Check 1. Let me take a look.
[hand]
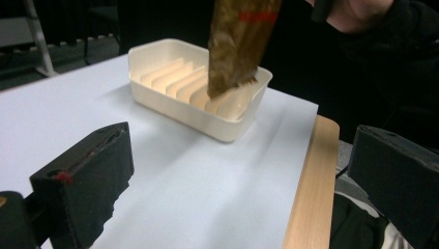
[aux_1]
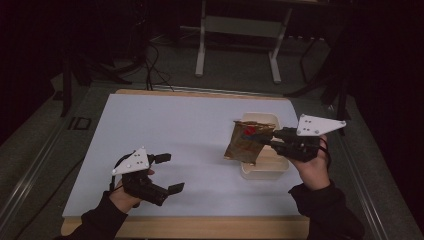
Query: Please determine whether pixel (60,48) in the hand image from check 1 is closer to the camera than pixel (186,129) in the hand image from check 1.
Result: No.
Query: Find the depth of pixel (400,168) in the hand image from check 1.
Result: 7 cm.
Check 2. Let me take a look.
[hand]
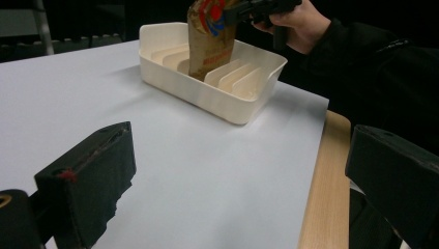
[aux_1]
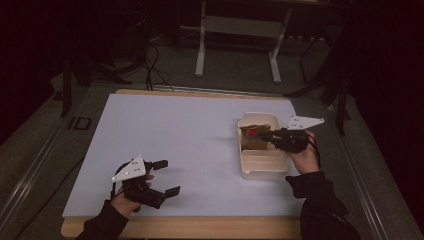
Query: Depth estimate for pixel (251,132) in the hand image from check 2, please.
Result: 34 cm.
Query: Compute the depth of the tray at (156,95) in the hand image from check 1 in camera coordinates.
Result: 37 cm.
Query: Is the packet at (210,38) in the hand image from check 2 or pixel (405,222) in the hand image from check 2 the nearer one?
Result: Pixel (405,222) in the hand image from check 2.
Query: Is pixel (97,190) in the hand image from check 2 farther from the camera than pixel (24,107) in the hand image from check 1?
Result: No.
